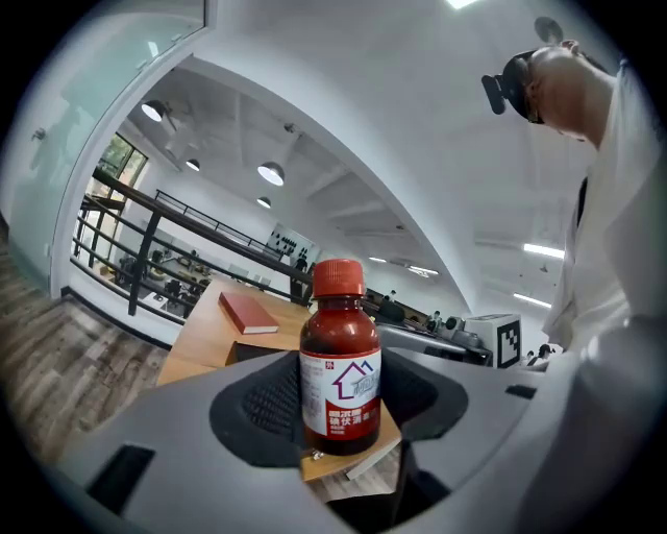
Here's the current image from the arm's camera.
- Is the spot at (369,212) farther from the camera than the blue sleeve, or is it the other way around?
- This photo doesn't show any blue sleeve.
- Report the depth value at the spot at (366,255). A rough figure will do.
- 27 feet
- Using depth, how far is the spot at (222,184) from the spot at (367,221)? A rough figure will do.
- 19 feet
